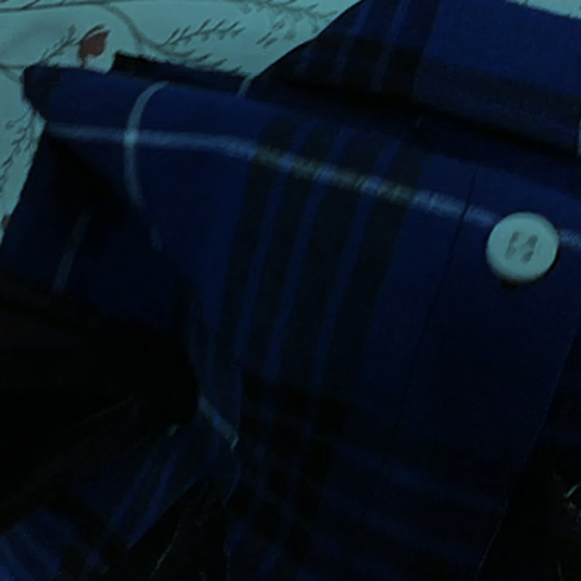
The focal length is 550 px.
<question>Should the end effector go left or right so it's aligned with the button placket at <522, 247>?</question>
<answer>Right</answer>
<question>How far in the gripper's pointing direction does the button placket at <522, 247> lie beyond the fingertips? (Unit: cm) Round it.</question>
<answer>2 centimeters</answer>
